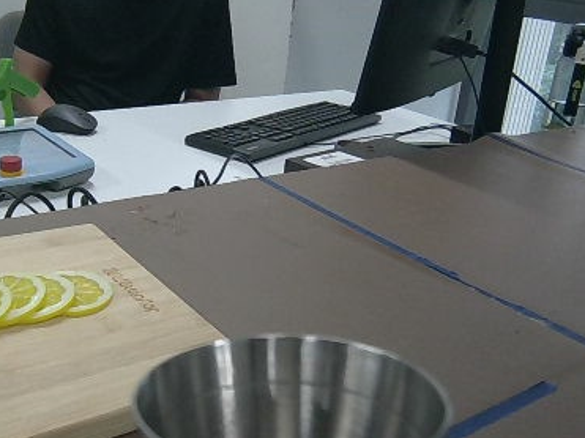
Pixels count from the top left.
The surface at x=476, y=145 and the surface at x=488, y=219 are 294 mm apart.
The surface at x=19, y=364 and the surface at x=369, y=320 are 245 mm apart.
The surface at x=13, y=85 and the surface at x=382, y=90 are 624 mm apart.
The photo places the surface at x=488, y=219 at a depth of 750 mm.
